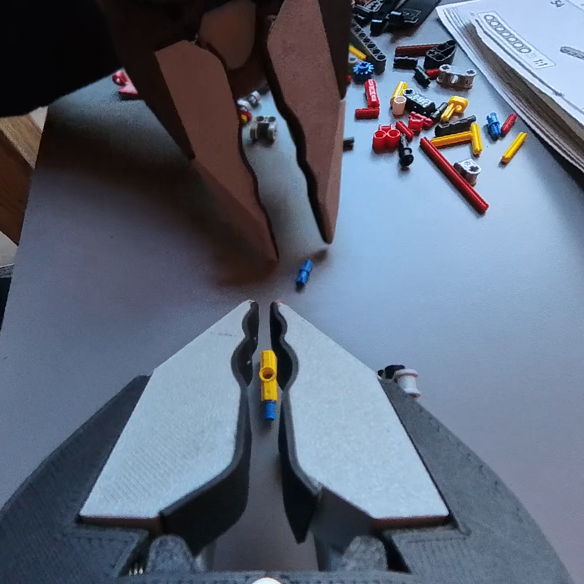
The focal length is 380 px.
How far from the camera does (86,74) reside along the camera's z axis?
26.3 centimetres

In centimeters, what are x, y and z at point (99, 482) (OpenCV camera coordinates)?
(-3.5, 3.5, 6.3)

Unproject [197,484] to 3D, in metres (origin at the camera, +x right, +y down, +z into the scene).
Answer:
(-0.017, 0.035, 0.063)

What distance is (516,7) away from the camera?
316 millimetres

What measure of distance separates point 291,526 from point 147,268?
155 millimetres

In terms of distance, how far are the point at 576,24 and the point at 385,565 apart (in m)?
0.361

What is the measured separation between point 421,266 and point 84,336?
0.593 feet

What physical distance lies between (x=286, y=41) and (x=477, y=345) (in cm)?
15.3

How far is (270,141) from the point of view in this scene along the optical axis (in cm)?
26.8

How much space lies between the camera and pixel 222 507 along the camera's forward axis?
65mm

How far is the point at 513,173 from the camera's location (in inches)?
9.14

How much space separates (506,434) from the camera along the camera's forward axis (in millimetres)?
153

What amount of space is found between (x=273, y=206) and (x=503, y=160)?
0.432ft

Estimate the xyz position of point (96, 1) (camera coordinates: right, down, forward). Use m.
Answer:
(-0.107, -0.153, 0.222)

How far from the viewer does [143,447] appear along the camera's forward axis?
0.231ft

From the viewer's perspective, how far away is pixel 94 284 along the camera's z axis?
0.214 m

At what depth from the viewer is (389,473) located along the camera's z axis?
0.226 feet
